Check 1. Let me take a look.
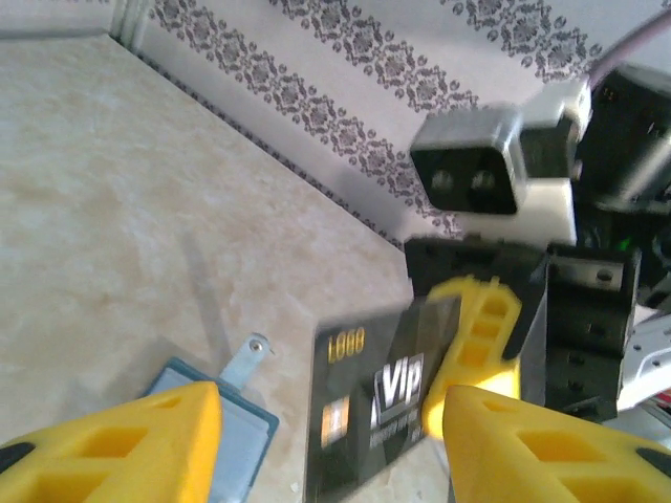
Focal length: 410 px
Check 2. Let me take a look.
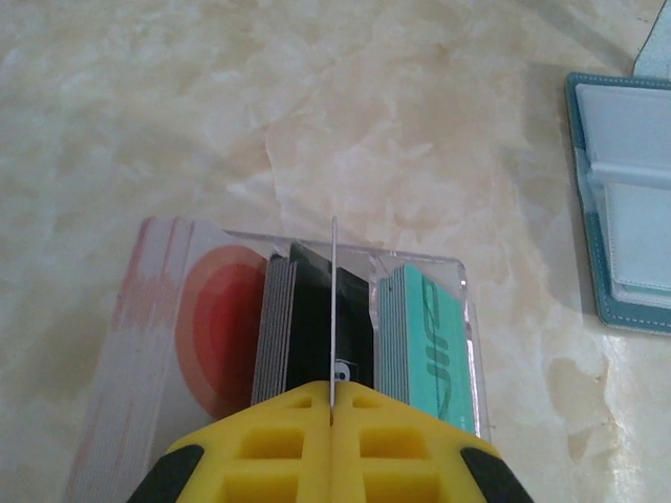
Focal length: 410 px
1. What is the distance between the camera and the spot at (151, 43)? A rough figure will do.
About 270 mm.
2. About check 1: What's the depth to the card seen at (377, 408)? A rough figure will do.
About 125 mm.
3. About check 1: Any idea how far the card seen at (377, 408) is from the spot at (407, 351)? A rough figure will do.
I get 21 mm.
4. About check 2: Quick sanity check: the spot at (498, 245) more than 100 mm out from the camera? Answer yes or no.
Yes.
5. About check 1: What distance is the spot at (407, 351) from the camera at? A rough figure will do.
I'd estimate 134 mm.
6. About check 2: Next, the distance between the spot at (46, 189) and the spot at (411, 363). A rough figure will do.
Roughly 210 mm in a straight line.
